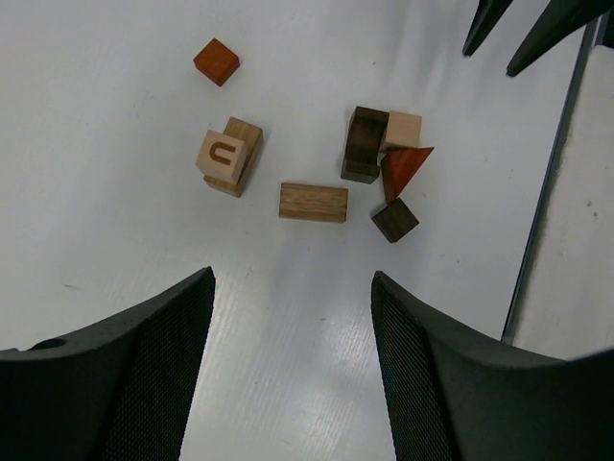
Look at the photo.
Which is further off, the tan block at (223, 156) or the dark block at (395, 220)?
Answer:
It's the dark block.
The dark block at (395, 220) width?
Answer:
I'd put it at 3.1 cm.
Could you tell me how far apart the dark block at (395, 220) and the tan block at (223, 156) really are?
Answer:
About 15.9 cm apart.
